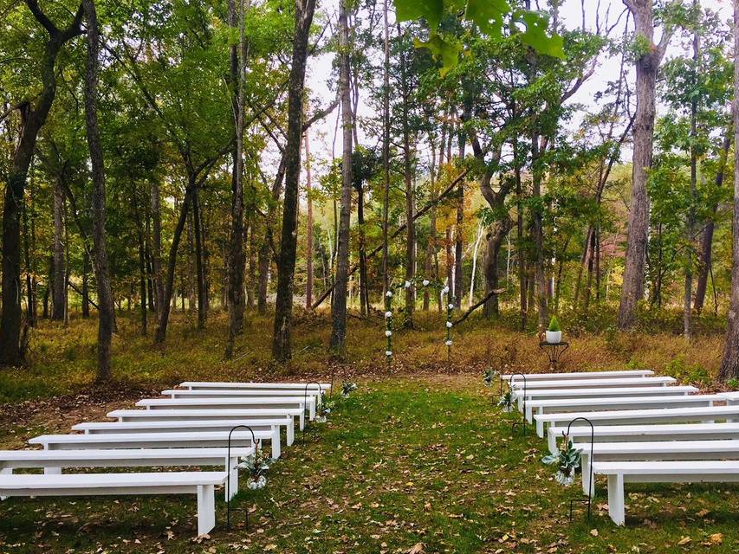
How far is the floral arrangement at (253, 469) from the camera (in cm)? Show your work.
Edges: (255, 450), (255, 490)
True size ≈ 36.6 cm
Size in pixels = 490 - 450 = 40 px
Focal length ≈ 510 px
Distance from the camera = focal length × true size / size in pixels = 510 × 36.6 / 40 = 466.6 cm
